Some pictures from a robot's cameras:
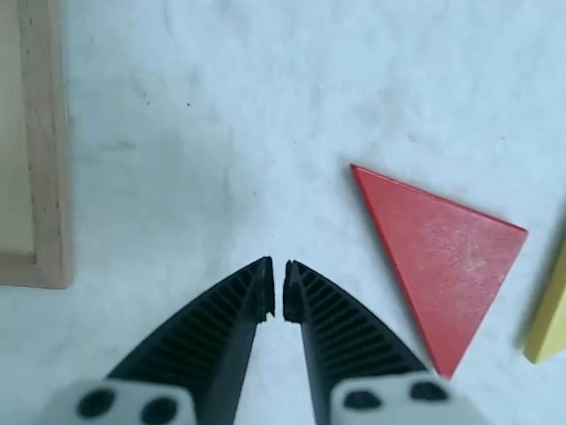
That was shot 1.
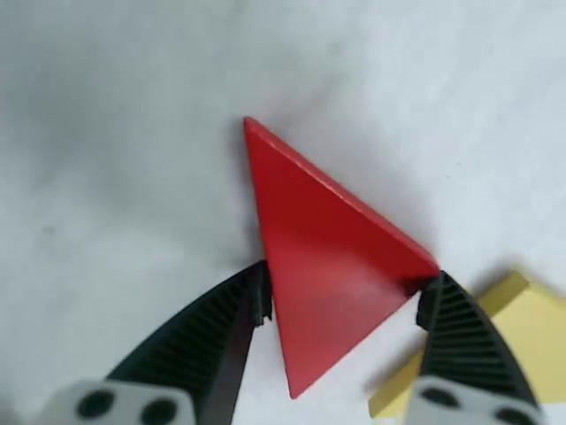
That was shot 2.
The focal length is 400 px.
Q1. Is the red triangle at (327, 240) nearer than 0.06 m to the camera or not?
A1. No.

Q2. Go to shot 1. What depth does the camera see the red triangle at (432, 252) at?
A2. 0.144 m.

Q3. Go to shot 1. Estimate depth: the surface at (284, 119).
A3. 0.140 m.

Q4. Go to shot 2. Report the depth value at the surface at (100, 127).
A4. 0.101 m.

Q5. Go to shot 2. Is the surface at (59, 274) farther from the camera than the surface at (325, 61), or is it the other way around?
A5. The surface at (59, 274).

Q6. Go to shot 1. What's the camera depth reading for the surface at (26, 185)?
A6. 0.145 m.

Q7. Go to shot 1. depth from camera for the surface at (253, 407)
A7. 0.168 m.

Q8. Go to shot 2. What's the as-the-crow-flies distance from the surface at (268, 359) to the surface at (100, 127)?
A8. 0.098 m.

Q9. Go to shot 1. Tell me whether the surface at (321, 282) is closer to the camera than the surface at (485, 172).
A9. Yes.

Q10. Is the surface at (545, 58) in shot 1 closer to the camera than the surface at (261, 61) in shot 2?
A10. No.

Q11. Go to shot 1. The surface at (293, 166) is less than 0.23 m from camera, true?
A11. Yes.

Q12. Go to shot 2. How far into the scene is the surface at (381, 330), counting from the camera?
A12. 0.134 m.

